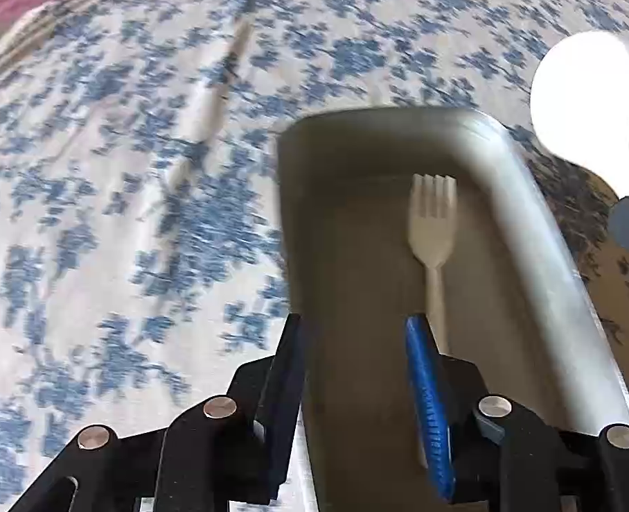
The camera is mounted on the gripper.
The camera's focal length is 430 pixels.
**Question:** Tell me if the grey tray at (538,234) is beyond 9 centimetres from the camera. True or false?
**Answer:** true

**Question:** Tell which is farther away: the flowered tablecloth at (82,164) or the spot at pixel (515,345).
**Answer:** the flowered tablecloth at (82,164)

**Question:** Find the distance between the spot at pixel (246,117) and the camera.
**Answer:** approx. 29.0 centimetres

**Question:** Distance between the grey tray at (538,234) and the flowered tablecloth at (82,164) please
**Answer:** approx. 29.6 centimetres

